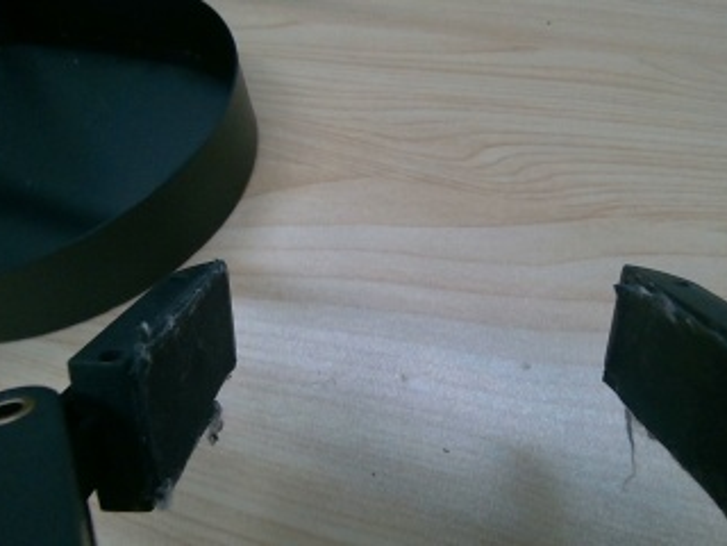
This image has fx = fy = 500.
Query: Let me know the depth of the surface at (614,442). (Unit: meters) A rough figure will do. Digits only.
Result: 0.12
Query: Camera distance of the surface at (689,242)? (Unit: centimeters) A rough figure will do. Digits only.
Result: 15
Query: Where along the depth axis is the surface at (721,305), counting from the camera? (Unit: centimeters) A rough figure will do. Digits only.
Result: 7
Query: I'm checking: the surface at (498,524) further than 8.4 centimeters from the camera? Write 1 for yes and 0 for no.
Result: 1
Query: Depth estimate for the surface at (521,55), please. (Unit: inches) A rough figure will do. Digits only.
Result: 8
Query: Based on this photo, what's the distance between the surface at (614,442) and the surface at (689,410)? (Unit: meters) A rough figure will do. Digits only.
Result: 0.05
